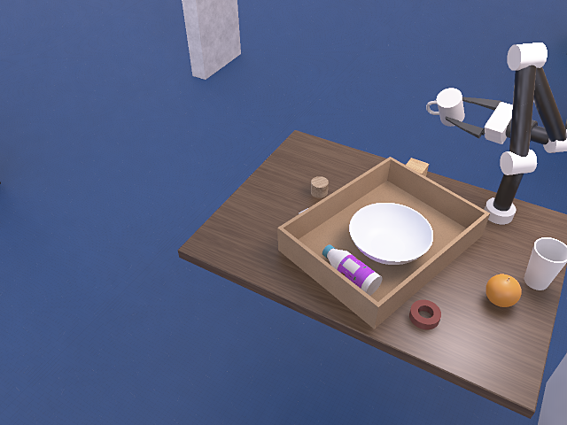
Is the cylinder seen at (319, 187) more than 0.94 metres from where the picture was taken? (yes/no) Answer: Yes
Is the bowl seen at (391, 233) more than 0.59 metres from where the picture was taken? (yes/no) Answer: Yes
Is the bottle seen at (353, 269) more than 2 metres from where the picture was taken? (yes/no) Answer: No
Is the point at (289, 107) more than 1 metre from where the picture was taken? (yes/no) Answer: Yes
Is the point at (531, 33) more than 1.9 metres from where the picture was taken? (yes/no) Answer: Yes
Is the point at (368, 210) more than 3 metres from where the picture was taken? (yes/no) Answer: No
